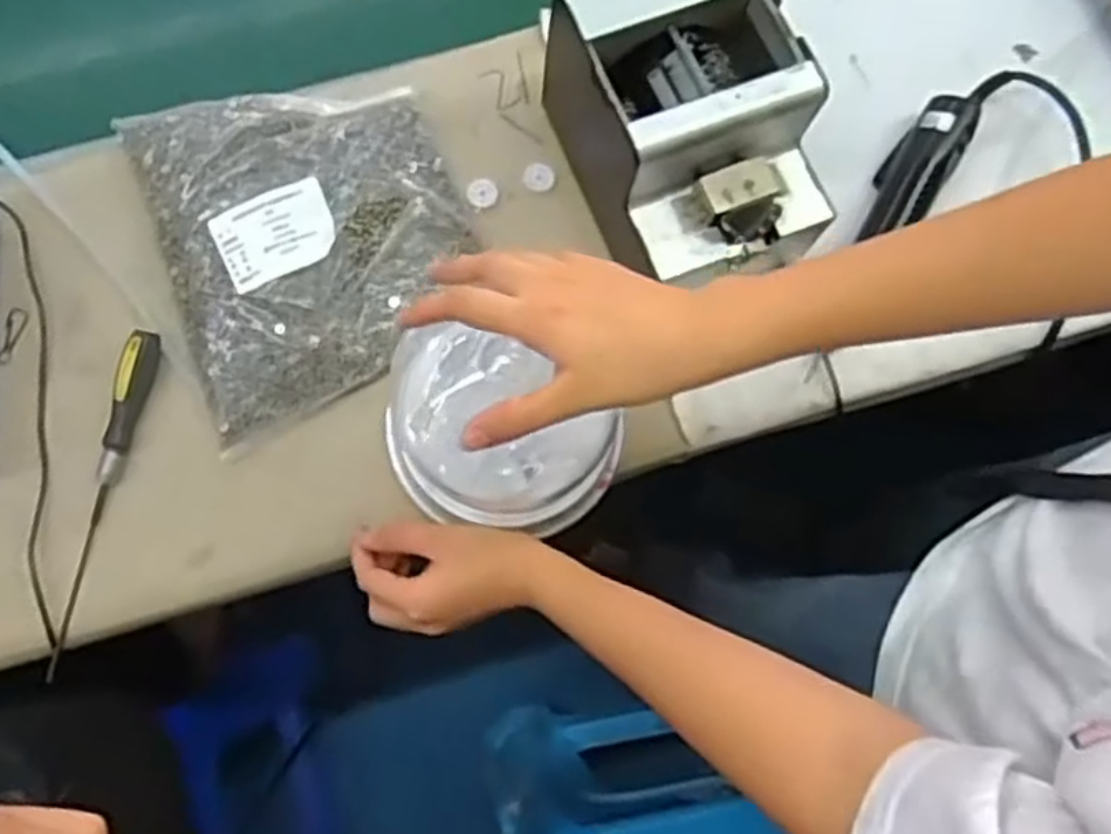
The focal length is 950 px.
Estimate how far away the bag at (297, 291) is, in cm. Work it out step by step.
Opposite edges: (202, 101), (307, 417)
Physical size across the line of sight ≈ 22.6 cm
Apparent size = √((307 − 202)² + (417 − 101)²) = 333 px
Distance from the camera = focal length × physical size ÷ apparent size = 950 × 22.6 ÷ 333 = 64.5 cm
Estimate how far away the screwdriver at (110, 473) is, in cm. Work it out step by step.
Opposite edges: (141, 329), (53, 678)
Physical size across the line of sight ≈ 22.5 cm
Apparent size = √((141 − 53)² + (678 − 329)²) = 360 px
Distance from the camera = focal length × physical size ÷ apparent size = 950 × 22.5 ÷ 360 = 59.4 cm
